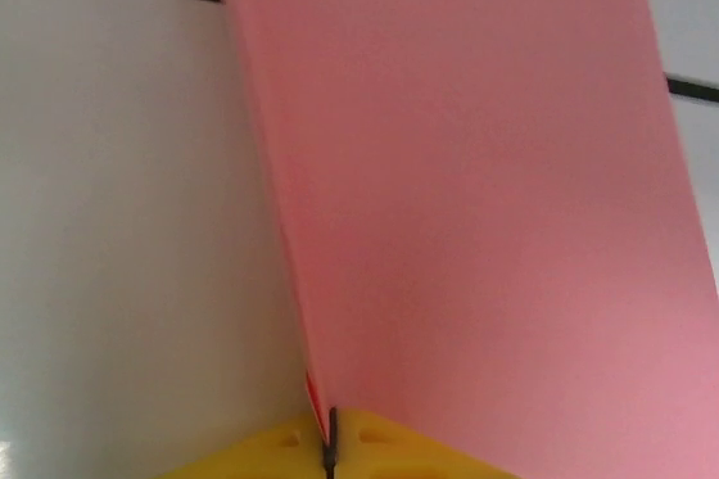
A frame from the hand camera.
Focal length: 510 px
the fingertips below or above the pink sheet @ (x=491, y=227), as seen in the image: Below
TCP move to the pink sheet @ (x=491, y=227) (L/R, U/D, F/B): Right by 1.2 inches, up by 1.3 inches and forward by 0.8 inches
